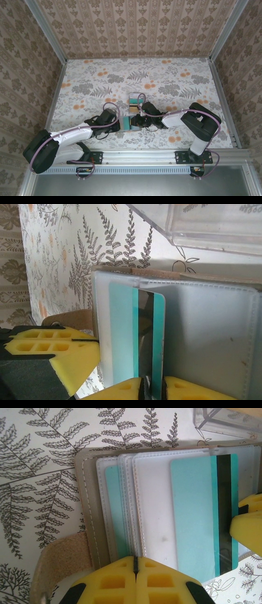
Determine, in the wrist camera frame, whether the TCP must shift up or down to point straight at the teal card at pixel (158, 325).
Answer: Up, in the image.
How far should you strafe to line up with the teal card at pixel (158, 325)?
Answer: For the teal card at pixel (158, 325): 0.3 cm to the right.
Looking down the gripper's axis, how far ahead of the tips is the teal card at pixel (158, 325)?
Answer: The teal card at pixel (158, 325) is 0.6 cm ahead.
